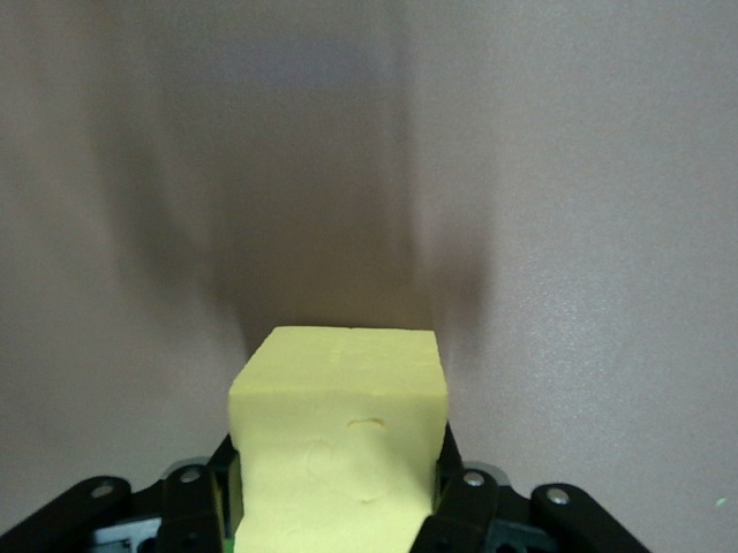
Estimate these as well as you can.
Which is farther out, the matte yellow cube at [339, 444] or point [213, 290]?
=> point [213, 290]
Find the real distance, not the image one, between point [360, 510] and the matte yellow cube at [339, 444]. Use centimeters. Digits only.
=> 2.1
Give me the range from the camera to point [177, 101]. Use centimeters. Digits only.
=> 16.5
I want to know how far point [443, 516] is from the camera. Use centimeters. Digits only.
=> 9.3
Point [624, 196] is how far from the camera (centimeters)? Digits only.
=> 15.0
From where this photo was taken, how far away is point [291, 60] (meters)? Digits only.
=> 0.155
